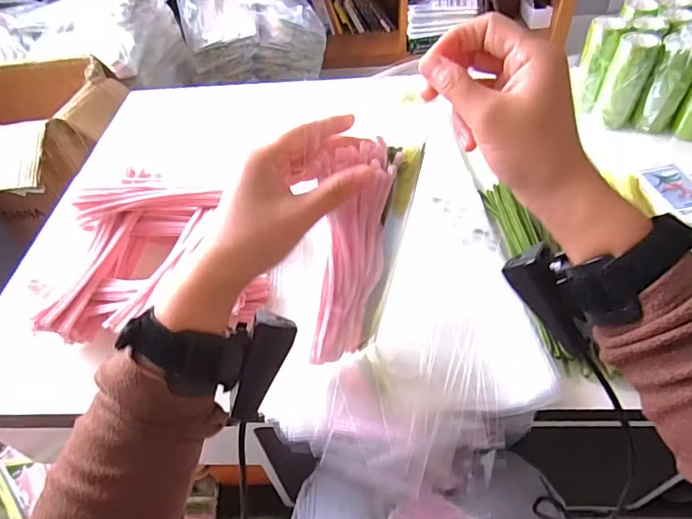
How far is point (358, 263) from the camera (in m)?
0.41
